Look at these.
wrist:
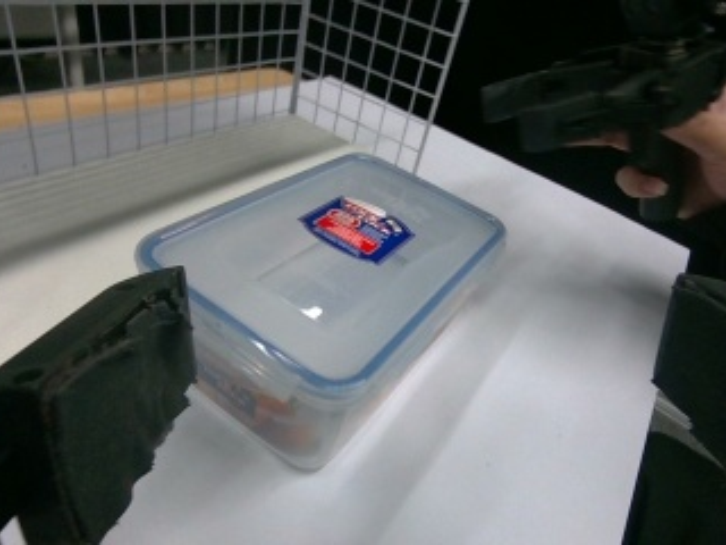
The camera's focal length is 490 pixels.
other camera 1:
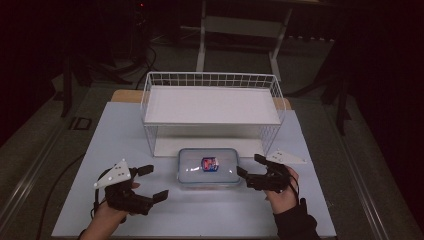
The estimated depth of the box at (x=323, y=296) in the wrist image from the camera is 9 in.
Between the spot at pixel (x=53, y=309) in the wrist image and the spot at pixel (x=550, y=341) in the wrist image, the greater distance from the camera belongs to the spot at pixel (x=550, y=341) in the wrist image.
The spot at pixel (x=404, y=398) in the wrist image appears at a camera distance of 11 in.
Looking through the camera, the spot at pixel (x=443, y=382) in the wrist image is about 11 in away.
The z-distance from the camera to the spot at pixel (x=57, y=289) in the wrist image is 10 in.
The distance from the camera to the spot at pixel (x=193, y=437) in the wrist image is 9 in.
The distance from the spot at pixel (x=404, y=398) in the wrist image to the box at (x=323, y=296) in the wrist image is 4 in.
